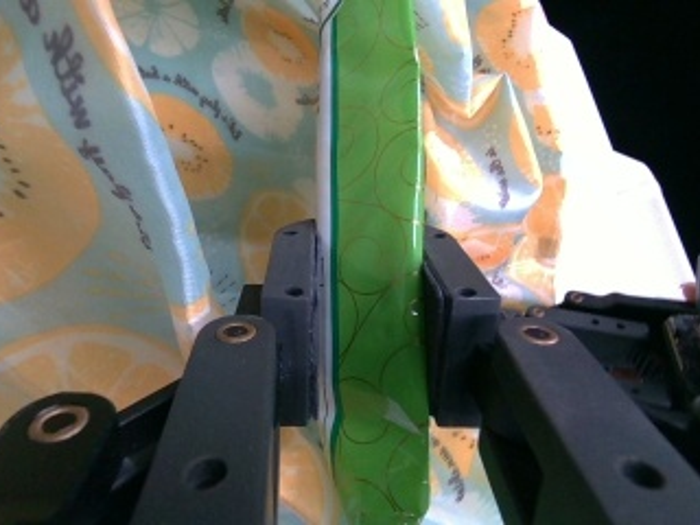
Input: Which one is closer up, the point at x=663, y=305 or the point at x=197, y=375?
Output: The point at x=197, y=375.
Input: If I'm looking through this camera, how far away is the green snack packet at x=372, y=274? A rough figure will do.
Output: 9 centimeters.
Input: Am I right that the point at x=394, y=504 is closer to the camera than the point at x=515, y=40, or not? Answer yes or no.
Output: Yes.
Input: In this picture, how far from the camera is the point at x=289, y=53? A rough figure will do.
Output: 23 centimeters.
